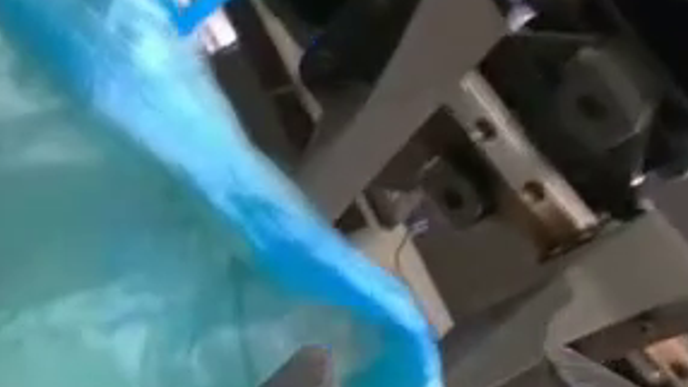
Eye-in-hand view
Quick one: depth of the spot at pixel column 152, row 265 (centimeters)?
Maybe 13.9 centimetres.
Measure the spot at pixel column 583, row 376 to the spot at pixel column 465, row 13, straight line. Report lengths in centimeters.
10.0 centimetres or so.
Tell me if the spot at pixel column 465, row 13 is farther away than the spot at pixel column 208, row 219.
Yes.
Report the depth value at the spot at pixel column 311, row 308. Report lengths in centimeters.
13.8 centimetres from the camera.
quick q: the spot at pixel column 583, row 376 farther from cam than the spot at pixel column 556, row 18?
No.
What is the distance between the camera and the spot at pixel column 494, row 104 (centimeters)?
It's roughly 19.5 centimetres from the lens.
